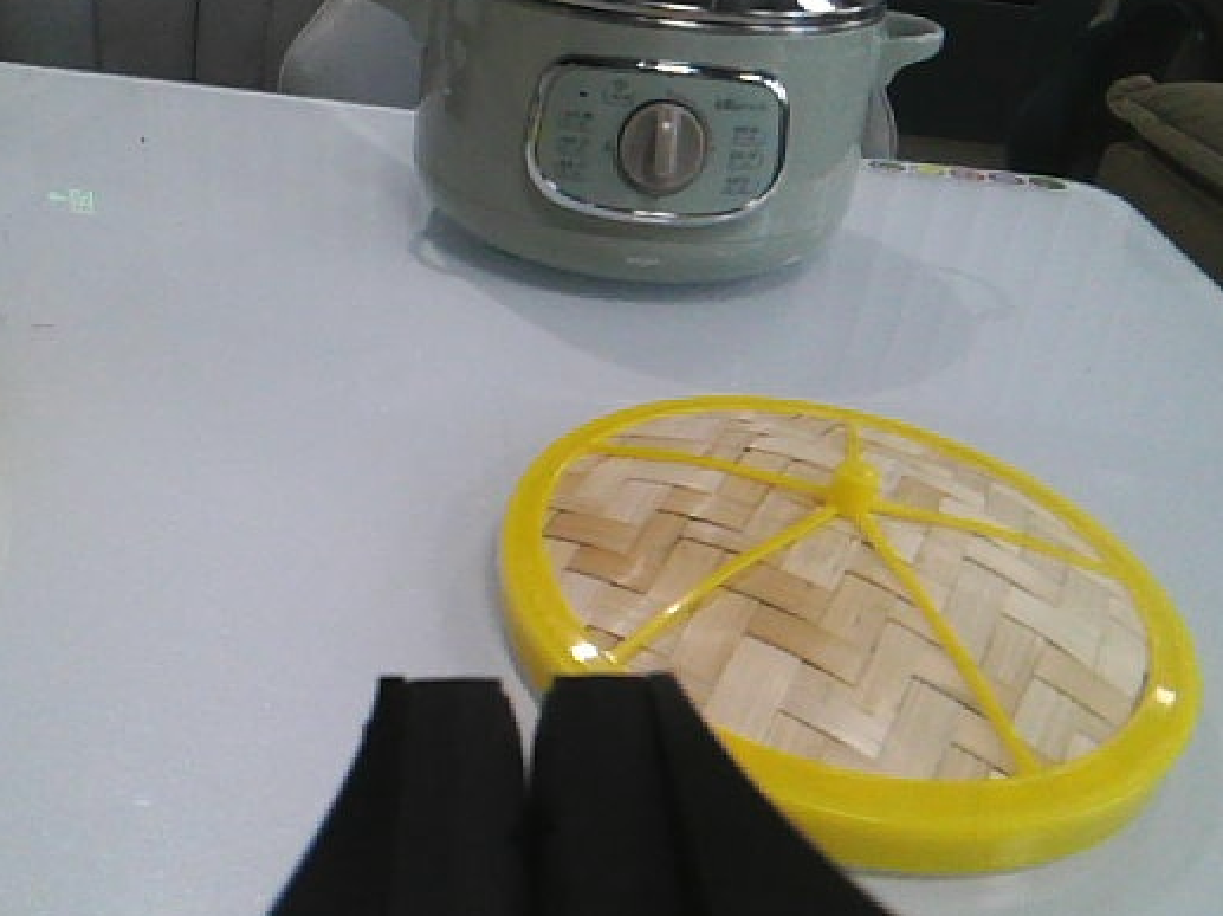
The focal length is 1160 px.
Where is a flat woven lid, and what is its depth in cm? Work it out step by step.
Location: (843, 621)
Endpoints: (549, 447), (1150, 792)
Apparent span = sqrt((1150 - 549)^2 + (792 - 447)^2) = 693 px
Actual span ≈ 21.5 cm
Depth = focal length * actual span / apparent span = 1160 * 21.5 / 693 = 36.0 cm
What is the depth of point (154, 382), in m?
0.485
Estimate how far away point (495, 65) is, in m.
0.554
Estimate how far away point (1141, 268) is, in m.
0.702
